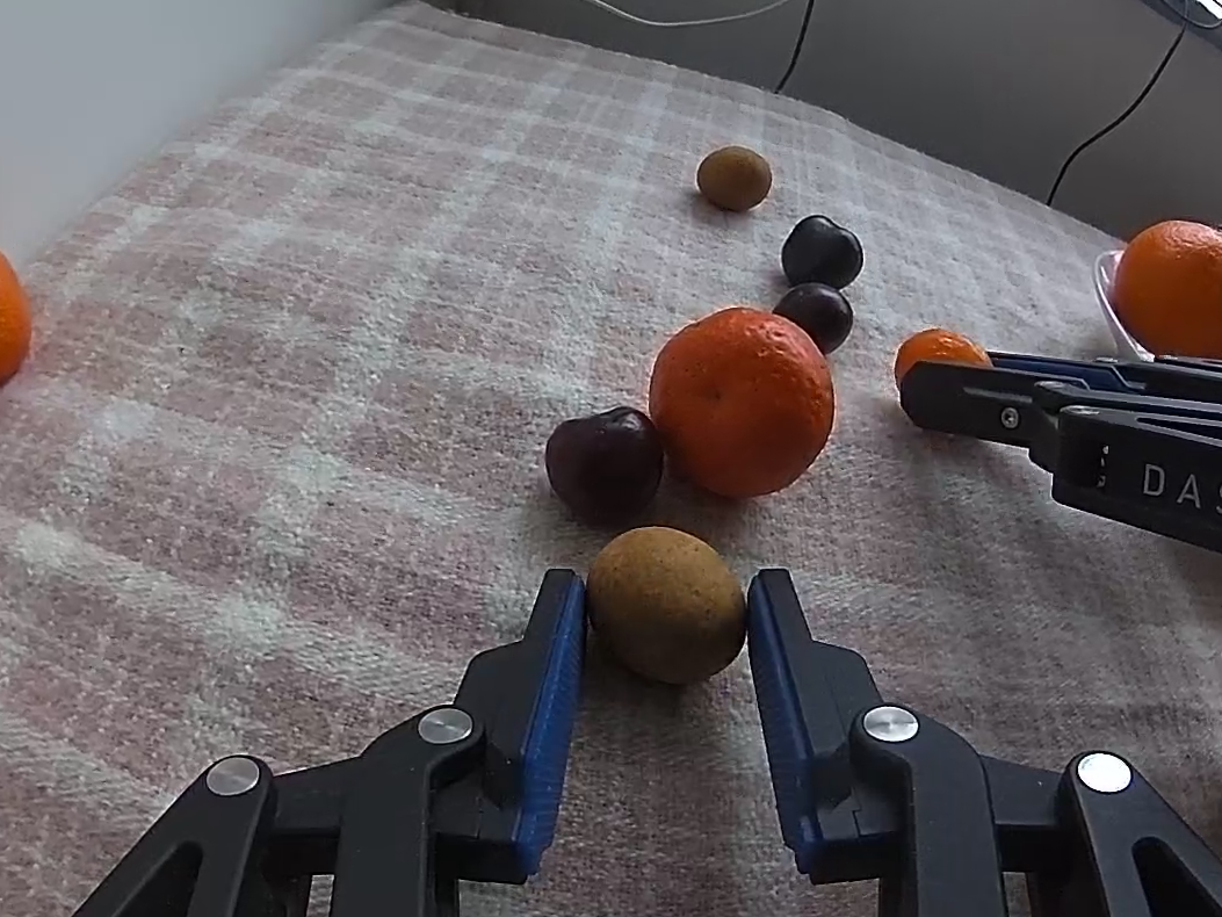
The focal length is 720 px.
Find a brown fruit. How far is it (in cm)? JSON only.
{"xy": [667, 603], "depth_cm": 11.1}
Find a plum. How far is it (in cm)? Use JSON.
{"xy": [604, 457], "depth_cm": 14.1}
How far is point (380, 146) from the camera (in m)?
0.23
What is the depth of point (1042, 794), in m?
0.07
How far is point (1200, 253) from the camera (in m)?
0.21
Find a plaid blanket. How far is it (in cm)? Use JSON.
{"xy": [276, 380], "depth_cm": 14.9}
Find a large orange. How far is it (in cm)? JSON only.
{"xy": [740, 403], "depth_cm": 14.3}
